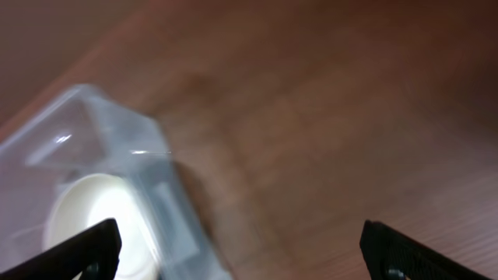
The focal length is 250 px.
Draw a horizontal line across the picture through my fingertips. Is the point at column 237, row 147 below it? no
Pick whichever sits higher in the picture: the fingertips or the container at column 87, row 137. the container at column 87, row 137
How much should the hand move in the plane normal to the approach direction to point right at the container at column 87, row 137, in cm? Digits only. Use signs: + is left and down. 24.1, 8.2
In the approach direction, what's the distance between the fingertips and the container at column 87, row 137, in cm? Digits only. 26.9
